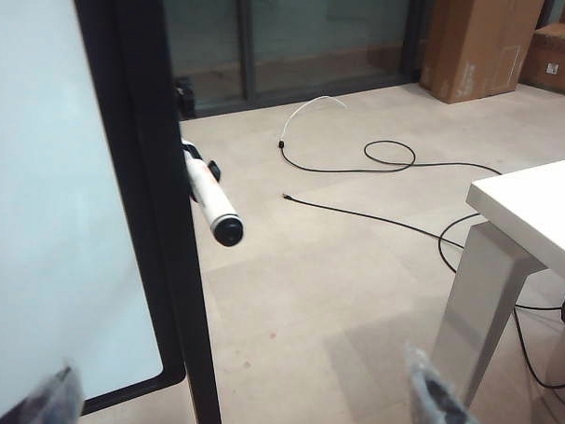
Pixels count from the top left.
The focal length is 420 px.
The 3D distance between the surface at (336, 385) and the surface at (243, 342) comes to 269 millimeters.
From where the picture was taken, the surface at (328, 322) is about 1200 millimeters away.
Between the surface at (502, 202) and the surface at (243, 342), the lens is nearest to the surface at (502, 202).
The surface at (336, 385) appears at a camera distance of 1044 millimeters.
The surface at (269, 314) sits 1222 millimeters from the camera.
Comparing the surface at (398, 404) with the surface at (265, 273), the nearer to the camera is the surface at (398, 404).
